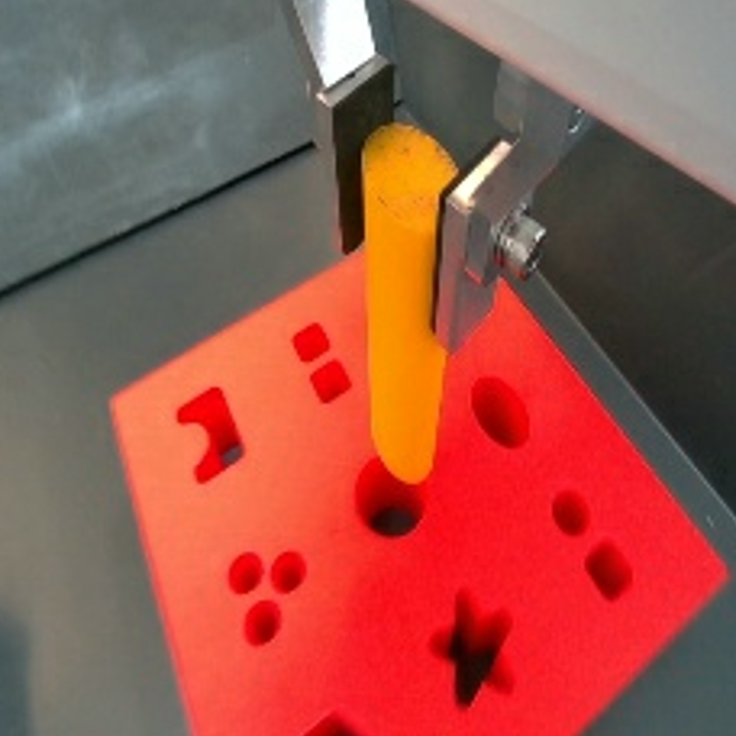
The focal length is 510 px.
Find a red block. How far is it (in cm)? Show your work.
Pixel: (466, 624)
Endpoints: (180, 670), (609, 420)
Apparent span = √((609 − 180)² + (670 − 420)²) = 497 px
Actual span ≈ 22.7 cm
Distance from the camera = focal length × actual span / apparent span = 510 × 22.7 / 497 = 23.3 cm
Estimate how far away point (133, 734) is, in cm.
25.1
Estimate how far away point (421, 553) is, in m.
0.237
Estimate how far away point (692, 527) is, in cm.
23.8
